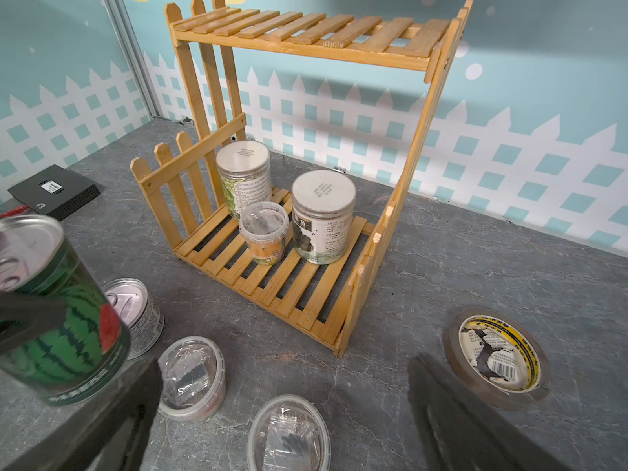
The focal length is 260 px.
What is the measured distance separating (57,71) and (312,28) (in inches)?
26.72

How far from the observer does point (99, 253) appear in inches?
16.27

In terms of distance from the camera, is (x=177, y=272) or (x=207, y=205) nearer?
(x=177, y=272)

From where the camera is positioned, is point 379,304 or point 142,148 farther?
point 142,148

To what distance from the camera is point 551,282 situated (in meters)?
0.425

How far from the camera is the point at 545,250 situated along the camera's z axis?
464mm

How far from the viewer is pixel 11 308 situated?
0.411 ft

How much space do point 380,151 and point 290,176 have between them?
0.640ft

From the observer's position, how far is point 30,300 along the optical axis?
133 mm

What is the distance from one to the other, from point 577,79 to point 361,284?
1.372 feet

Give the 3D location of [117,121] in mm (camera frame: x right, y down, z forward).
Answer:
(-570, -308, 690)

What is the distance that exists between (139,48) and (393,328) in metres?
0.883

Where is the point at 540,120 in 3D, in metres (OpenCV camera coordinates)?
(0.335, -0.161, 0.435)

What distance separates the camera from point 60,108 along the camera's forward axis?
22.12 inches

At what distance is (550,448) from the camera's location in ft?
0.970

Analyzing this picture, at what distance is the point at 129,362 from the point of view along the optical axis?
0.308 metres

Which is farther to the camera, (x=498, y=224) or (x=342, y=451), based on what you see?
(x=498, y=224)

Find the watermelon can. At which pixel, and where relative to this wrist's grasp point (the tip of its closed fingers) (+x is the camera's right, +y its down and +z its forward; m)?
(66,325), offset (-0.155, 0.009, 0.063)
